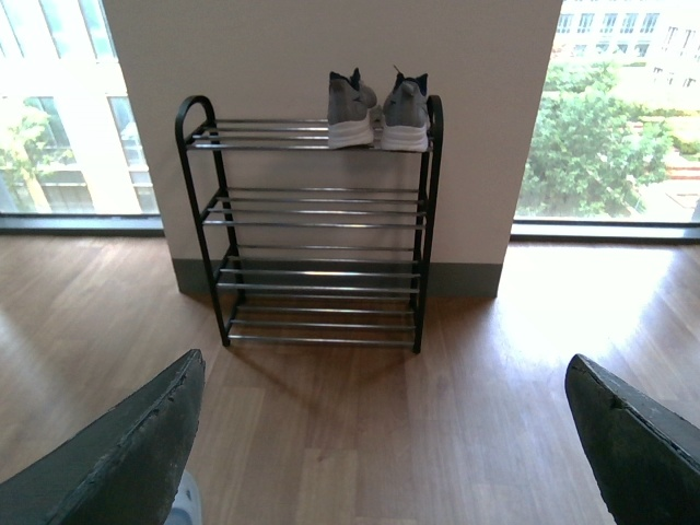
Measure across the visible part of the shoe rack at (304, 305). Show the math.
True span ~ 52.4 cm
Edge pixels: (308, 119), (308, 342)
Span in the image = 342 - 119 = 223 px
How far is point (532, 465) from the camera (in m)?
0.798
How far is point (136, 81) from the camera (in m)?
0.919
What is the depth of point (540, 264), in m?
1.386
